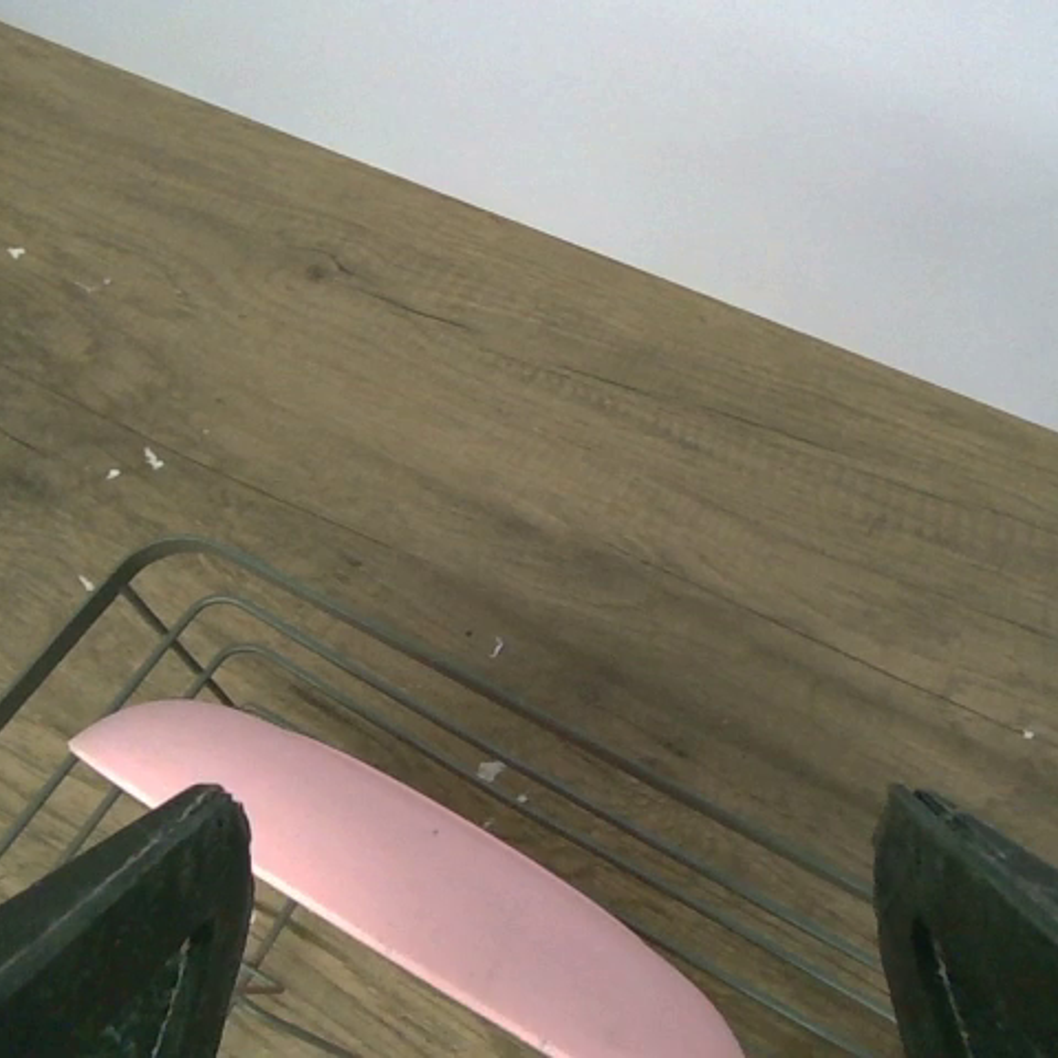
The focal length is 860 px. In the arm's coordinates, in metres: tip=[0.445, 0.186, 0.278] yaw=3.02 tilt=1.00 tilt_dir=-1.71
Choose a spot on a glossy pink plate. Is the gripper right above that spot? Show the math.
Glossy pink plate: pixel (351, 843)
Going straight down, the gripper lands at: (553, 926)
Error right in the image ≈ -0.037 m
Error up in the image ≈ 0.013 m
Image right, in the arm's axes = (cos(yaw), sin(yaw)) = (cos(3.02), sin(3.02)) = (-0.993, 0.121)
Image up, in the arm's axes = (-sin(yaw), cos(yaw)) = (-0.121, -0.993)
Move = error right × image right + error up × image up = -0.037 × (-0.993, 0.121) + 0.013 × (-0.121, -0.993) = (0.035, -0.017) m
Goal = tip + move = (0.445, 0.186) + (0.035, -0.017) = (0.480, 0.169) m
Distance to move = √(0.035² + (-0.017)²) = 0.039 m
Lined up (within 0.02 m)? 0.039 ≥ 0.02, so no
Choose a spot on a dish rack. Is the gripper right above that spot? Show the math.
Dish rack: pixel (254, 638)
Going straight down, the gripper lands at: (553, 926)
Error right in the image ≈ -0.131 m
Error up in the image ≈ 0.140 m
Image right, in the arm's axes = (cos(yaw), sin(yaw)) = (cos(3.02), sin(3.02)) = (-0.993, 0.121)
Image up, in the arm's axes = (-sin(yaw), cos(yaw)) = (-0.121, -0.993)
Move = error right × image right + error up × image up = -0.131 × (-0.993, 0.121) + 0.140 × (-0.121, -0.993) = (0.113, -0.155) m
Goal = tip + move = (0.445, 0.186) + (0.113, -0.155) = (0.558, 0.031) m
Distance to move = √(0.113² + (-0.155)²) = 0.192 m
Lined up (within 0.02 m)? 0.192 ≥ 0.02, so no
